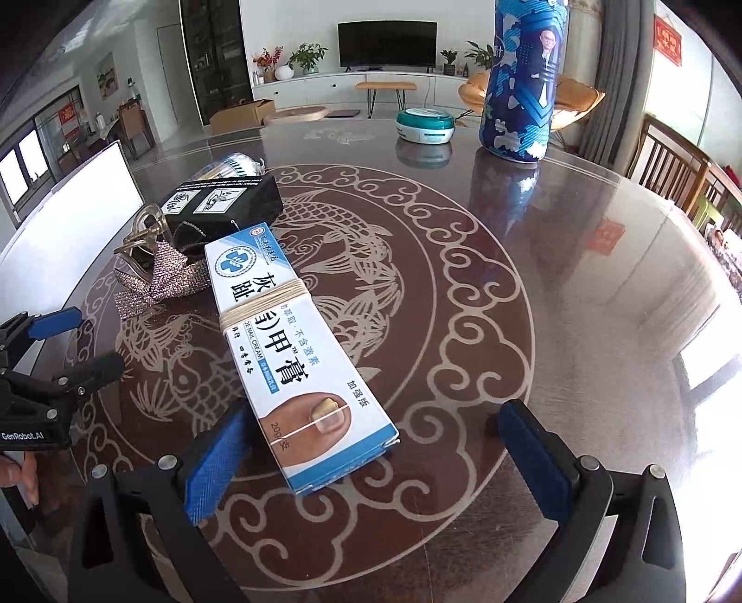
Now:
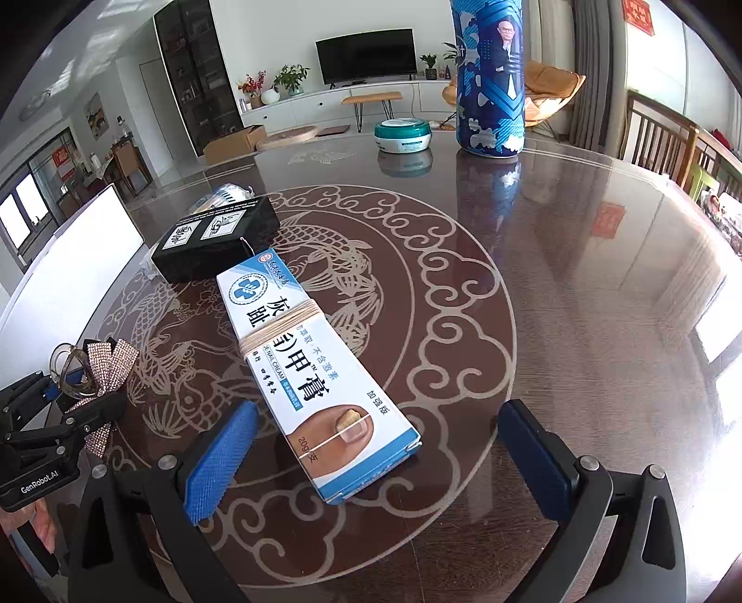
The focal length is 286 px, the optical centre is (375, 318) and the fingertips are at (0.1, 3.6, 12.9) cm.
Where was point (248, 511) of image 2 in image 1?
[248, 508]
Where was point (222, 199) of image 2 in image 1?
[231, 168]
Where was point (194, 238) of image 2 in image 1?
[187, 210]
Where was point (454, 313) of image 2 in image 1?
[476, 314]
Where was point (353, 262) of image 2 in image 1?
[372, 248]
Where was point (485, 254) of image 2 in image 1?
[506, 257]
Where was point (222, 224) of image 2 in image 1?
[218, 200]
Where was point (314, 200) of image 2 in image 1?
[330, 178]
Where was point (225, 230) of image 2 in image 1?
[220, 207]
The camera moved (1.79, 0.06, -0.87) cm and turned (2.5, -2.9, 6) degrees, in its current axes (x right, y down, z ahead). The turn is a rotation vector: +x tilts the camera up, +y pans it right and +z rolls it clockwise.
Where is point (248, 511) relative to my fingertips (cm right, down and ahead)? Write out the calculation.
Match in image 1: (248, 508)
Lens distortion: too large to triangulate
Depth by eye ≈ 9.8 cm
Right of the camera ≈ -5.8 cm
Down from the camera ≈ 8.7 cm
Offset = (right, down, depth) − fingertips = (-5.8, 8.7, 9.8) − (0.1, 3.6, 12.9) = (-5.9, 5.1, -3.1) cm
If I closed now, would that point be between the fingertips? no
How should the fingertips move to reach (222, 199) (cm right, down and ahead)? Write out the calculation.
Match in image 1: (231, 168)
Lens distortion: too large to triangulate
Depth by eye ≈ 24.7 cm
Right of the camera ≈ -15.9 cm
Down from the camera ≈ -12.4 cm
Offset = (right, down, depth) − fingertips = (-15.9, -12.4, 24.7) − (0.1, 3.6, 12.9) = (-16.0, -16.0, 11.8) cm
If I closed now, would that point be between the fingertips? no
